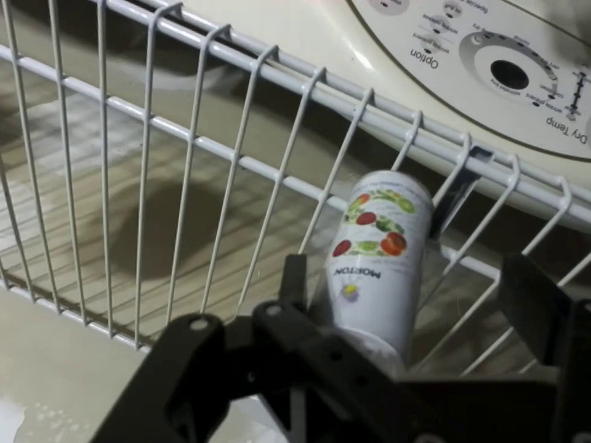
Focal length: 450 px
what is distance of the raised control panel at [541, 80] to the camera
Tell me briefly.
About 36.2 cm from the camera.

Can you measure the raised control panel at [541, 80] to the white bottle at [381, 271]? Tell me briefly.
Somewhere around 29.2 cm.

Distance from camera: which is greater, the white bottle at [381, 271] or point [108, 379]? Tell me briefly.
Point [108, 379] lies farther out.

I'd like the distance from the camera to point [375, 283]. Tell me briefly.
Roughly 16.3 cm.

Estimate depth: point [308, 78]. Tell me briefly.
It's 21.3 cm away.

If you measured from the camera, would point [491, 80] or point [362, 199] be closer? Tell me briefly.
The closer one is point [362, 199].

